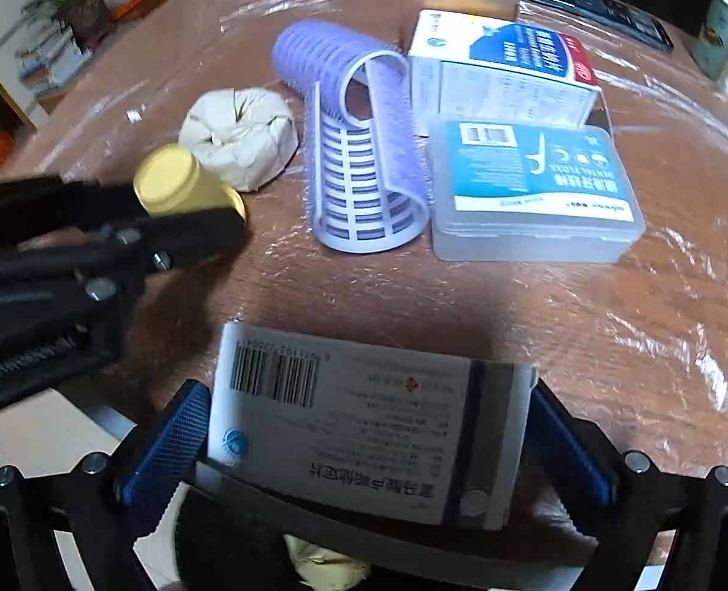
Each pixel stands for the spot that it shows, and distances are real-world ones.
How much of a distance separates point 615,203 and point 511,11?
0.105 m

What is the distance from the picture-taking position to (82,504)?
0.049 metres

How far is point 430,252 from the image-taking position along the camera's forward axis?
13.6 cm

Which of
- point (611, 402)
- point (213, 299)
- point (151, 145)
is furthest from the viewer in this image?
point (151, 145)

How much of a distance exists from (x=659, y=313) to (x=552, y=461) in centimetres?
8.5

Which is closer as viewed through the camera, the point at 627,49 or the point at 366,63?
the point at 366,63

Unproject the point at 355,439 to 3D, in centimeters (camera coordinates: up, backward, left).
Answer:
(-3.9, -9.7, 0.2)

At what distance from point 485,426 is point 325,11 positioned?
0.282 meters

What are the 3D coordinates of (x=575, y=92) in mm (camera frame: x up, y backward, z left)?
(77, -111, -81)

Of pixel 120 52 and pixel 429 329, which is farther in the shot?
pixel 120 52

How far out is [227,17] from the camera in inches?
9.30

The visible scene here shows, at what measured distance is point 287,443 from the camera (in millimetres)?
98

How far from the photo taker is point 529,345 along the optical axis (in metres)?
0.120

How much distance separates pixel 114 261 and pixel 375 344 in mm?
85

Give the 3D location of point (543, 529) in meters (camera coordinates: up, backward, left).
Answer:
(-0.078, -0.095, -0.059)

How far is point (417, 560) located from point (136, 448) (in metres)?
0.078

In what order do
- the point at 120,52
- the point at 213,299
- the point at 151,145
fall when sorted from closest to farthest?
the point at 213,299, the point at 151,145, the point at 120,52

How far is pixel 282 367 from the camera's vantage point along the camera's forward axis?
0.102m

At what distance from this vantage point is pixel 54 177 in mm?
110

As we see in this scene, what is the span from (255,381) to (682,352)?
0.527 ft

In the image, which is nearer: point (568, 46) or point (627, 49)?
point (568, 46)

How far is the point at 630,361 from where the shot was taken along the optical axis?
112 mm

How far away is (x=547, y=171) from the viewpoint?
4.55 inches
